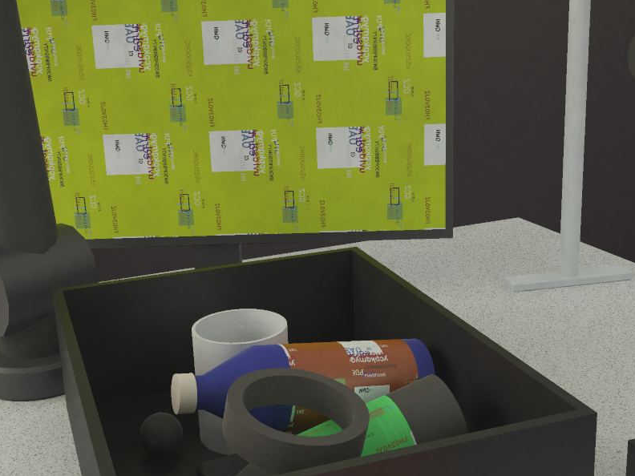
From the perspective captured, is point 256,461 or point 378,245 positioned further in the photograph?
point 378,245

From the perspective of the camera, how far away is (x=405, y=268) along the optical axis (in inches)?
49.29

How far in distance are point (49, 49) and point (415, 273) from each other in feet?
1.759

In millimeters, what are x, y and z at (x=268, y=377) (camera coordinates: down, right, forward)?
(97, -34, 647)

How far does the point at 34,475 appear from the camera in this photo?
76.4 cm

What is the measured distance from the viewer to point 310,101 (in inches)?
41.44

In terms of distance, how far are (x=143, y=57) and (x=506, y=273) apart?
53.7 cm

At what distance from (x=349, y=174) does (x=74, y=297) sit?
368 mm

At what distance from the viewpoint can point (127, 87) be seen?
3.456 ft

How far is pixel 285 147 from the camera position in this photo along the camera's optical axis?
3.504 ft

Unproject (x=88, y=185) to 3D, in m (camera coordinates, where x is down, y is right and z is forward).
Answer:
(-0.061, -0.268, 1.086)

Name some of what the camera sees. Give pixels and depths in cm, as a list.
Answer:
- monitor (244, 119): 106.0 cm

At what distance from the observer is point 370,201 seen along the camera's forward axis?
1.084 metres

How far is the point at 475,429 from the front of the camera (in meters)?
0.723

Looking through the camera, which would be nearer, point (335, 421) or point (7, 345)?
point (335, 421)

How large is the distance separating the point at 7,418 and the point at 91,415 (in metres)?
0.305

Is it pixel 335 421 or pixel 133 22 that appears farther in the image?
pixel 133 22

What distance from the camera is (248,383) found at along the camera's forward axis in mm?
634
